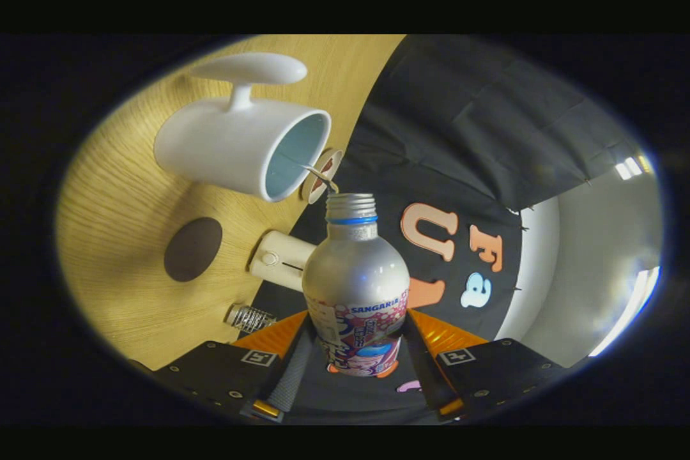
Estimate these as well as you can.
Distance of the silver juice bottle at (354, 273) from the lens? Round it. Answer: 0.10 m
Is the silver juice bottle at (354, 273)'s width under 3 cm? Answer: no
